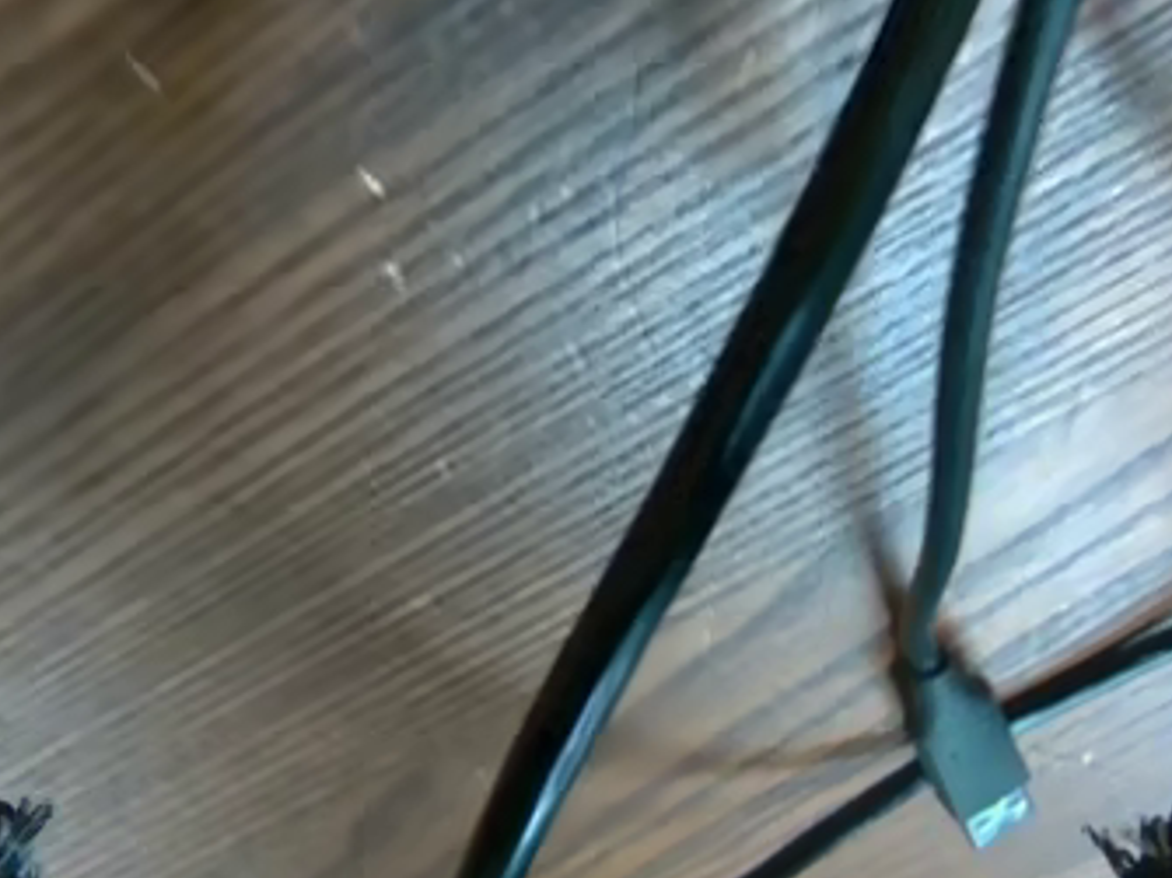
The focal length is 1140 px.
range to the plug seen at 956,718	0.176 metres
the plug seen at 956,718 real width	0.014 metres
